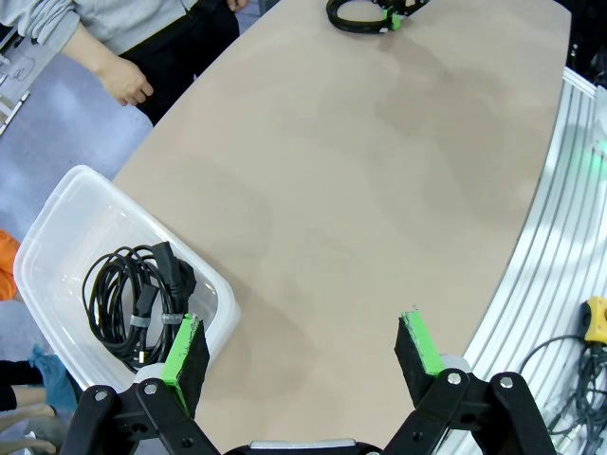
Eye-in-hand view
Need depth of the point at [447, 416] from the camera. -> approximately 3.1in
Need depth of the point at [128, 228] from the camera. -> approximately 19.6in
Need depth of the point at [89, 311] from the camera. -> approximately 16.0in
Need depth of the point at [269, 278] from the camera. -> approximately 17.6in
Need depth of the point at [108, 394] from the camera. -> approximately 3.4in
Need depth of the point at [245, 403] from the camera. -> approximately 15.8in
